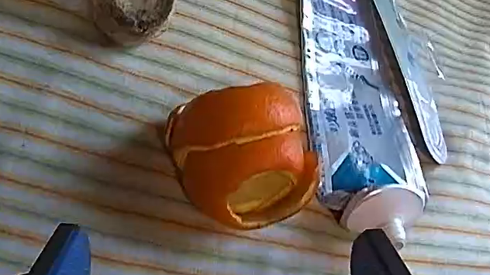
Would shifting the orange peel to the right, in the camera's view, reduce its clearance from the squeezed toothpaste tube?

yes

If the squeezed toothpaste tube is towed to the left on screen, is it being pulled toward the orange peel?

yes

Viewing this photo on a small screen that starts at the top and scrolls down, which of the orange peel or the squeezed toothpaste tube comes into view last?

the orange peel

